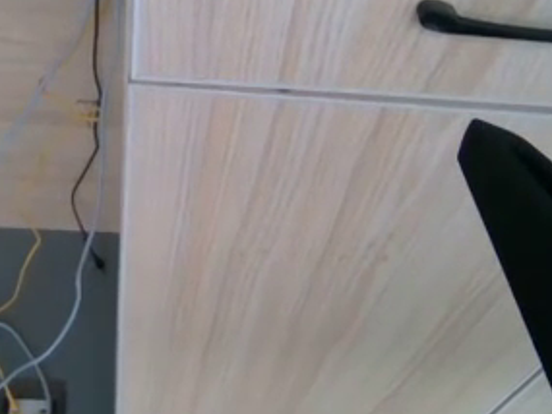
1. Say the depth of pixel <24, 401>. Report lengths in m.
1.04 m
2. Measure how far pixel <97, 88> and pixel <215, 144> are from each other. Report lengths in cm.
61 cm
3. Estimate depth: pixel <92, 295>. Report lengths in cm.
117 cm
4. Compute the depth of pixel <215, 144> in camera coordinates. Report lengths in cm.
45 cm
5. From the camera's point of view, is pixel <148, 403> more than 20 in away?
yes
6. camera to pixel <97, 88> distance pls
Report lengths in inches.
39 in
